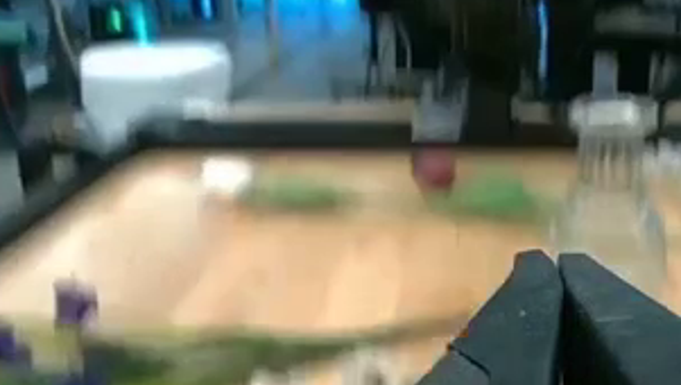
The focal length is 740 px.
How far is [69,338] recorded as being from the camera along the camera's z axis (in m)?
0.43

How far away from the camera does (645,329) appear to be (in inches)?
2.91

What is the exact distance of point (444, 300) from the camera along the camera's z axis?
0.47 metres

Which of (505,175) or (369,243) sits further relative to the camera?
(505,175)

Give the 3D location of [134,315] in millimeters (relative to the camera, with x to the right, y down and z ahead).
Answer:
(-123, 76, 491)

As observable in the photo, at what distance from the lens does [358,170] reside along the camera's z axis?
714mm

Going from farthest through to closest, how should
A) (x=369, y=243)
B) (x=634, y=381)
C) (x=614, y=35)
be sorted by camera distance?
(x=614, y=35)
(x=369, y=243)
(x=634, y=381)

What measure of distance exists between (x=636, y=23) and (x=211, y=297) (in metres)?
0.89

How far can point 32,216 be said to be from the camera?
2.094 ft

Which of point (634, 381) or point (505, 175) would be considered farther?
point (505, 175)

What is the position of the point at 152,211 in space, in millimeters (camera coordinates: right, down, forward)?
(-150, 15, 651)

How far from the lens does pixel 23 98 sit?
13.008 feet

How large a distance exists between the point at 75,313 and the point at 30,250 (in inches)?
5.51

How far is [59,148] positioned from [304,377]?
1.408ft

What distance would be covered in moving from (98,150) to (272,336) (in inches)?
14.63

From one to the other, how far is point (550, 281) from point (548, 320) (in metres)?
0.01

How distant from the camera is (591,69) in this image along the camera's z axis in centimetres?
117.4

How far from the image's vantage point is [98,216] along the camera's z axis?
0.65 meters

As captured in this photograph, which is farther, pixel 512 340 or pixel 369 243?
pixel 369 243

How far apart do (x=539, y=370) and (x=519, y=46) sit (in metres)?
0.67

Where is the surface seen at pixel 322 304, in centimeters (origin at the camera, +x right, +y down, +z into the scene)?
(-0.9, 7.1, 48.3)

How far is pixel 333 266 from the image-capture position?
1.749 feet

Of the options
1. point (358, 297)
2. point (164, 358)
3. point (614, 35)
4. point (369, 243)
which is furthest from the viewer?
point (614, 35)
